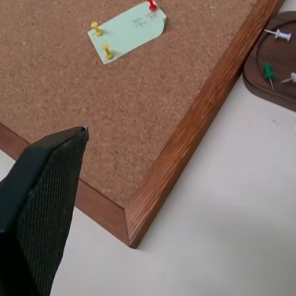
<question>What's the end-to-end length of the green note near (127, 32)?</question>
<answer>Maybe 7.5 cm.</answer>
